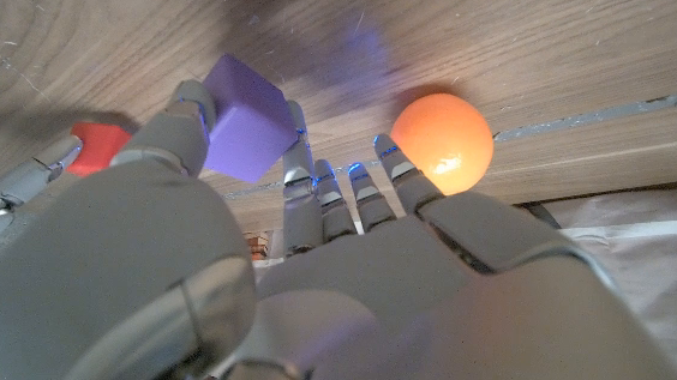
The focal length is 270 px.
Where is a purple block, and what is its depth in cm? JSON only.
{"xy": [255, 136], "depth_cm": 13.6}
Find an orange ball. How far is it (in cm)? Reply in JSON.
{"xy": [441, 136], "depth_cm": 17.3}
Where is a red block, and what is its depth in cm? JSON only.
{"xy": [105, 138], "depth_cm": 23.4}
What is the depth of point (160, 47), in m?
0.178
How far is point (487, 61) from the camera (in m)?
0.181
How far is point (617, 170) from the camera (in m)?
0.326
